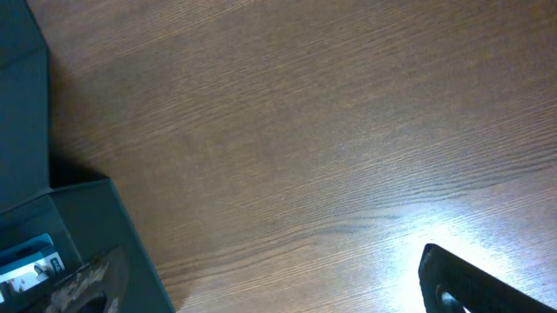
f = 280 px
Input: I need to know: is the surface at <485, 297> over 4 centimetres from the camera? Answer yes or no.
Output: yes
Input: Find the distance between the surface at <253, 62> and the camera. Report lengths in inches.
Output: The depth is 12.2 inches.
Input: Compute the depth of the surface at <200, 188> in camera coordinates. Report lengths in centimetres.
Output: I'd say 32.3 centimetres.
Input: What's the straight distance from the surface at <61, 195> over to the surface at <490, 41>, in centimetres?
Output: Looks like 45.7 centimetres.
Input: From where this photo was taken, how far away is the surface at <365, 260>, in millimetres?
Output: Somewhere near 319 millimetres.
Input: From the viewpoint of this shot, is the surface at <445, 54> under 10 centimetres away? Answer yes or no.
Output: no
